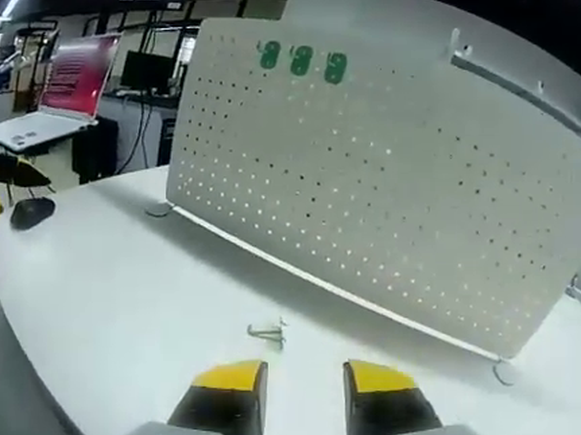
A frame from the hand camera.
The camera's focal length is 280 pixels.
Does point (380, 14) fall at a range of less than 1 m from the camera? no
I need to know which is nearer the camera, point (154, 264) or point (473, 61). point (154, 264)
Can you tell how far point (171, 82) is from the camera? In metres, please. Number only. 2.99
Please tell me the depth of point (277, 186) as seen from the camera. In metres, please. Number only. 0.43
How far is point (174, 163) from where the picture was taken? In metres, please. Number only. 0.51
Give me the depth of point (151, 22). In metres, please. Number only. 3.73
